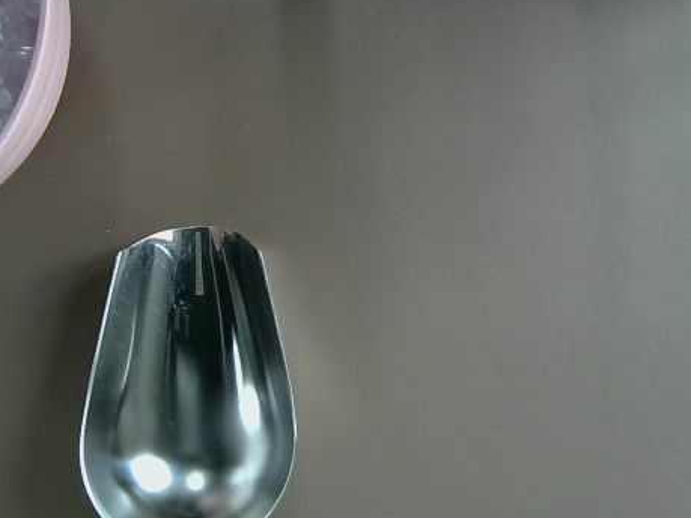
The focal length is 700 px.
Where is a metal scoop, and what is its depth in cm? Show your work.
Location: (187, 438)
Endpoints: (87, 392), (293, 426)
Apparent size = sqrt((293 - 87)^2 + (426 - 392)^2) = 209 px
Physical size ≈ 9.6 cm
Distance from the camera = focal length * physical size / apparent size = 700 * 9.6 / 209 = 32.2 cm
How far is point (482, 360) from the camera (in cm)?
34.3
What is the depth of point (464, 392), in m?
0.343
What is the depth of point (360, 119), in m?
0.346
